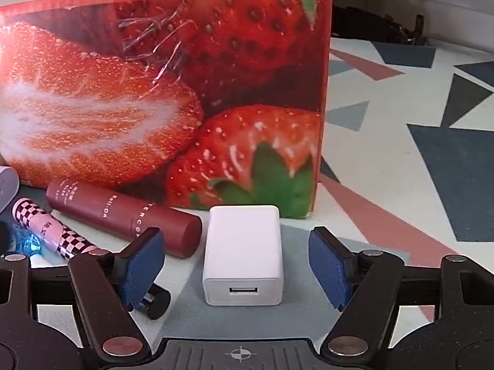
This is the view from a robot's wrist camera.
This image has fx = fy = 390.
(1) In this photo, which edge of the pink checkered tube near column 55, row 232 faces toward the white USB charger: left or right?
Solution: right
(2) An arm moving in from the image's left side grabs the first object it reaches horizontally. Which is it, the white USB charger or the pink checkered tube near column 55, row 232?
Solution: the pink checkered tube
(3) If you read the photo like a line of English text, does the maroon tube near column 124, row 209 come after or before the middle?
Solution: before
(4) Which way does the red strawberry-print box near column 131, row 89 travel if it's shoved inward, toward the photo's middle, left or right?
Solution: right
